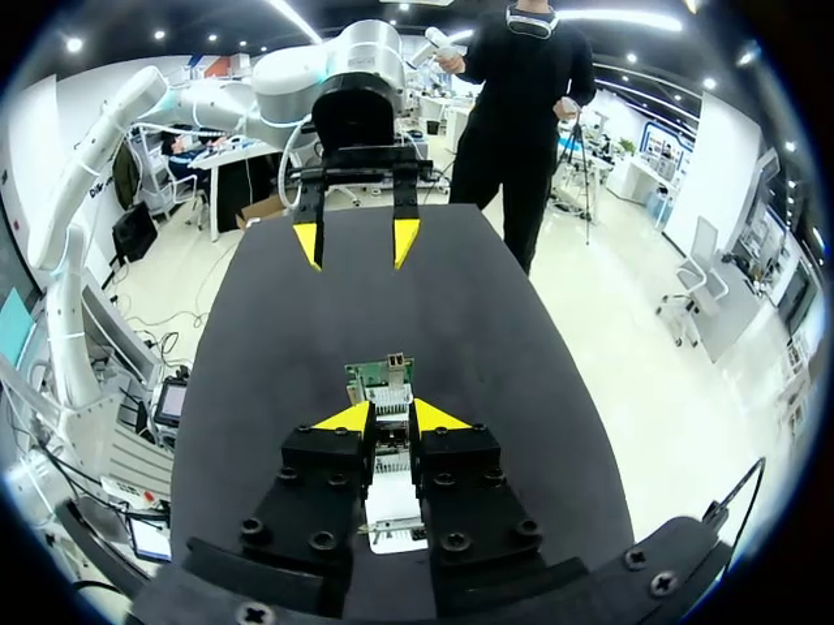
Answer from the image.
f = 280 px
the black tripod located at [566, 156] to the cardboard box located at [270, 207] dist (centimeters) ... 253.5
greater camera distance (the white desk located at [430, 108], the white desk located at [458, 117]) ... white desk located at [430, 108]
